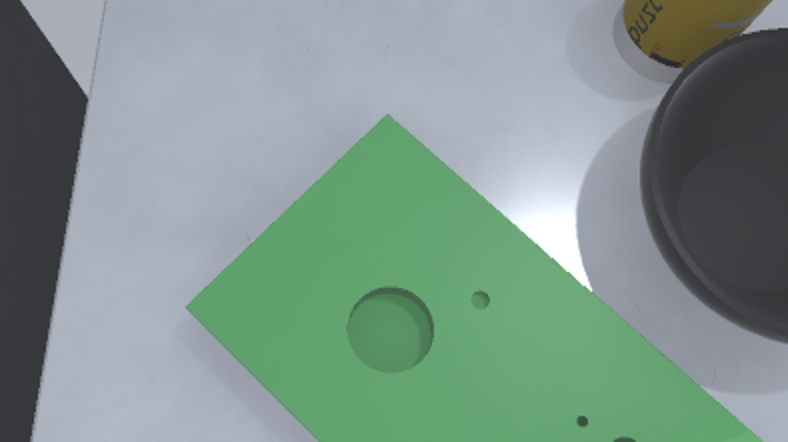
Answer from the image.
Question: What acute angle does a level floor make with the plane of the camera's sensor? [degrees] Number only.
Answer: 19

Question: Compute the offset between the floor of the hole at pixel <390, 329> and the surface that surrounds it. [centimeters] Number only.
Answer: 1.3

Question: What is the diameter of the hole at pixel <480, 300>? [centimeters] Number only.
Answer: 0.8

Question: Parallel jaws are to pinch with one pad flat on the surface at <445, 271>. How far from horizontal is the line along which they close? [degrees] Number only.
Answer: 90

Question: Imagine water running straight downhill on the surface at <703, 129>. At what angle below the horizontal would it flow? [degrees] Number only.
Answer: 43

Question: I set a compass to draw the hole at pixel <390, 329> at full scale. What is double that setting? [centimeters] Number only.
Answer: 3.6

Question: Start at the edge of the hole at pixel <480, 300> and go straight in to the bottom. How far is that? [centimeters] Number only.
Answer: 0.4

